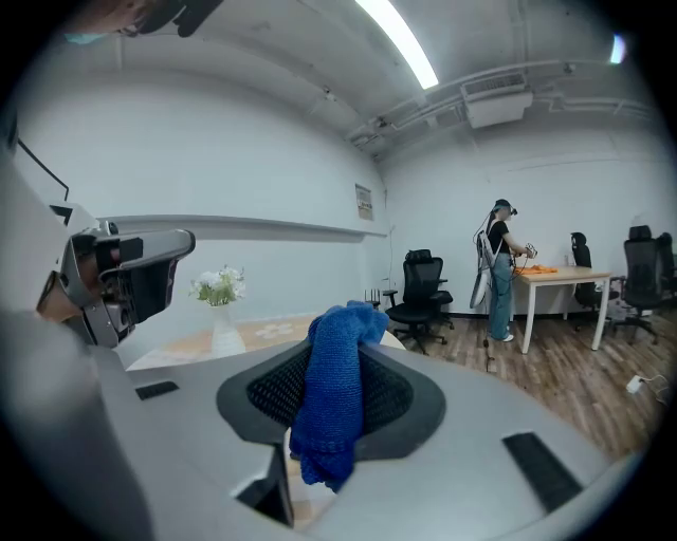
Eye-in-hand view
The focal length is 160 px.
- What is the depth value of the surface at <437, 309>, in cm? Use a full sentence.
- Looking through the camera, the surface at <437, 309> is about 151 cm away.
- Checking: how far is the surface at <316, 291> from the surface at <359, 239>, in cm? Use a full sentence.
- A straight line from the surface at <316, 291> to the surface at <359, 239> would be 110 cm long.
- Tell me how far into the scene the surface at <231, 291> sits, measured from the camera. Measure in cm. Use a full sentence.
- The surface at <231, 291> lies at roughly 39 cm from the camera.
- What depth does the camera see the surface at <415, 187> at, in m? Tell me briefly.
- The surface at <415, 187> is at a depth of 2.43 m.
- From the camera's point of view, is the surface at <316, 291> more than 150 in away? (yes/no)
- no
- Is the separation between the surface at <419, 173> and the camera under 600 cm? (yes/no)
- yes
